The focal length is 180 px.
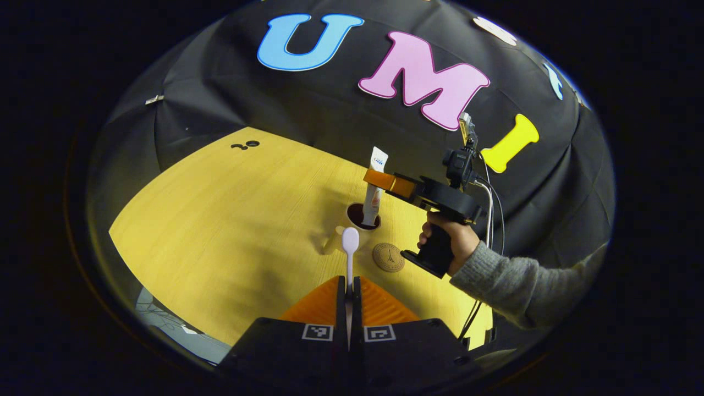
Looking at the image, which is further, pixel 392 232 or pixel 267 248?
pixel 392 232

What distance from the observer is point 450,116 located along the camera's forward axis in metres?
0.45

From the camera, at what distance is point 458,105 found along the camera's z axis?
408 millimetres

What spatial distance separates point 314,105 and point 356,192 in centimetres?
37.6

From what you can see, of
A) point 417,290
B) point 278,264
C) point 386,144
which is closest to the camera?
point 278,264

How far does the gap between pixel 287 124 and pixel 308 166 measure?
23.2 cm

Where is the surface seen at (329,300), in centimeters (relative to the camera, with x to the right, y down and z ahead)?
(-1.4, 7.2, 9.7)

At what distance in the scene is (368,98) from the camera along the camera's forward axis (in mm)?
469

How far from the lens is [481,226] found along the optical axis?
78.7cm

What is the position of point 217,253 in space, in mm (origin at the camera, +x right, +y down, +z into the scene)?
(-261, 113, 258)

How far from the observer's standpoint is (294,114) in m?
0.56

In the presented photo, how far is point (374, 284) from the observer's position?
0.12 m

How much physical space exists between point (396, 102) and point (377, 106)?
65mm

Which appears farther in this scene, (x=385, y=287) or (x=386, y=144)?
(x=386, y=144)

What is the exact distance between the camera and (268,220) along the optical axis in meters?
0.37

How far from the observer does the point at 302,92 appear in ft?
1.55

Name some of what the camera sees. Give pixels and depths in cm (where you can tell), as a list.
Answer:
- table [219,231]: 29.4 cm
- toothbrush [349,247]: 14.3 cm
- grey knitted sleeve [511,286]
- cup [357,215]: 38.4 cm

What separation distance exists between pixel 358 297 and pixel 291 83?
0.67 m
